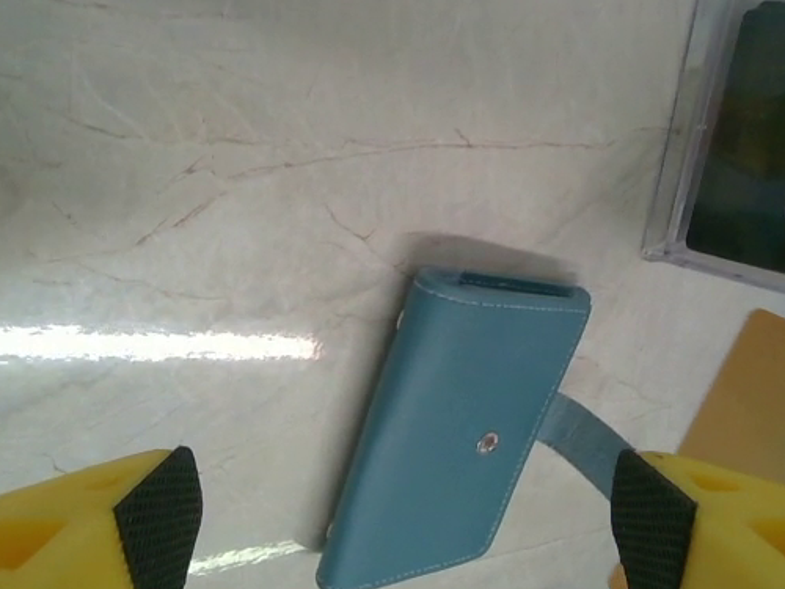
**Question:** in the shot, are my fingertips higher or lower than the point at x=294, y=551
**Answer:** The fingertips are higher in the shot.

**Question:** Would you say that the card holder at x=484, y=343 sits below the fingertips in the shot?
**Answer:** No.

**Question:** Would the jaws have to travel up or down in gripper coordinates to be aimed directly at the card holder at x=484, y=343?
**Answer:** You'd move down.

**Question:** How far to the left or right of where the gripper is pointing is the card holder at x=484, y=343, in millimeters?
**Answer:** 24 mm right, roughly.

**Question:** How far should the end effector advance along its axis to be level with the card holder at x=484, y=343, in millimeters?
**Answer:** Looks like 84 mm.

